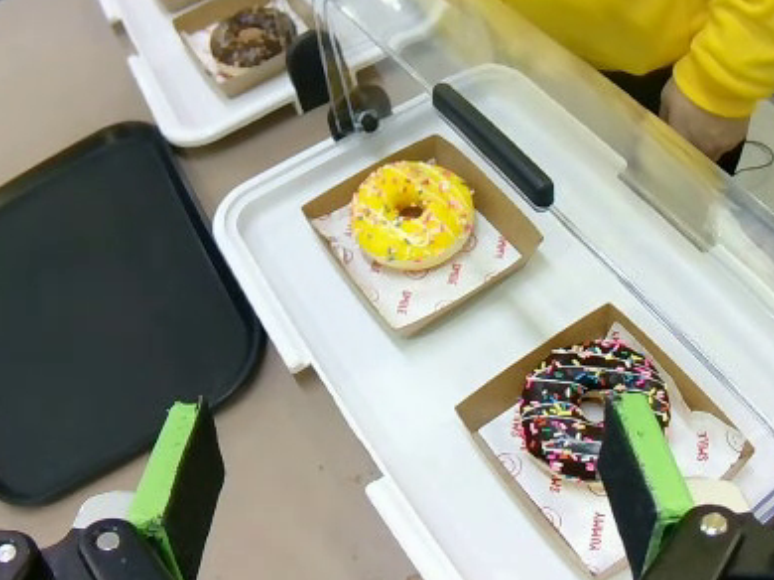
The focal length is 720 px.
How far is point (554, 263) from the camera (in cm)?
52.8
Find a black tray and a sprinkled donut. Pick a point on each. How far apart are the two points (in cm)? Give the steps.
Black tray: pixel (94, 306), depth ≈ 53.9 cm
Sprinkled donut: pixel (411, 213), depth ≈ 54.1 cm
Gap across the image ≈ 27.7 cm
Depth gap = 54.1 − 53.9 = 0.2 cm
Total distance = √(gap across the image² + depth gap²) = √(27.7² + 0.2²) = 27.7 cm
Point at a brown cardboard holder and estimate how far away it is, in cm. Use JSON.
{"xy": [435, 147], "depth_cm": 58.9}
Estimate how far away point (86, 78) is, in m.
0.74
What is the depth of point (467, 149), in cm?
60.1
